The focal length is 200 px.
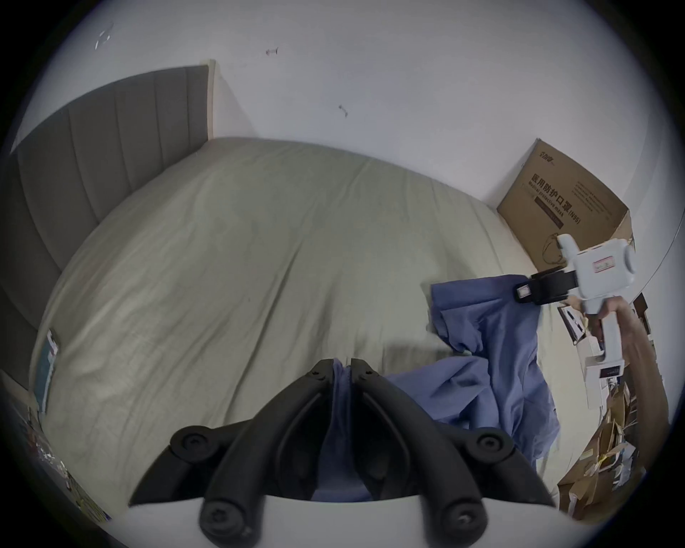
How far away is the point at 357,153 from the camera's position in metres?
0.747

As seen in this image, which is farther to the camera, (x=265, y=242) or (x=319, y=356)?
(x=265, y=242)

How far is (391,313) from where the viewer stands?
0.290m

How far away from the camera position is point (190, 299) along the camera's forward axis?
0.741ft

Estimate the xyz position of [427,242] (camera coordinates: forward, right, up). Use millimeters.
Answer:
(433, 192, 74)

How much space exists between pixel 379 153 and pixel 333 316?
77.8 cm

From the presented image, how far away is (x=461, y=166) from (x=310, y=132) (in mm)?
695

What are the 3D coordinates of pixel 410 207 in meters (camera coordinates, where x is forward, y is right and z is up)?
(0.526, 0.189, 0.189)

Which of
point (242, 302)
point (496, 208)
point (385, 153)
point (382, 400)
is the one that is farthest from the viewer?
point (496, 208)

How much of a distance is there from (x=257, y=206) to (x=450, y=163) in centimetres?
85.3

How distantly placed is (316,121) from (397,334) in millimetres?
832

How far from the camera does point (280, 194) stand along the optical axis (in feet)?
1.379

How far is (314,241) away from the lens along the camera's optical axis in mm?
347

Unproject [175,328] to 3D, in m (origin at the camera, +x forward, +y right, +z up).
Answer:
(0.196, -0.214, -0.069)

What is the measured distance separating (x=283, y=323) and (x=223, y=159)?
0.586 metres

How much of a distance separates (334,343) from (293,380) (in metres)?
0.069

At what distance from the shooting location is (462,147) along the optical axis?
2.261ft

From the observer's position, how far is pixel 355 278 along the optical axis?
31.6 centimetres

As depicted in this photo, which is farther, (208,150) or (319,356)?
(208,150)

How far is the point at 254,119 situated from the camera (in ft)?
2.102

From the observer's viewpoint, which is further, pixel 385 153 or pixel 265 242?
pixel 385 153

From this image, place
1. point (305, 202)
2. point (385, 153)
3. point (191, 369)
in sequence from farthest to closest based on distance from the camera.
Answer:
point (385, 153), point (305, 202), point (191, 369)

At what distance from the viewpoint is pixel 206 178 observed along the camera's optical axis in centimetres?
41.5
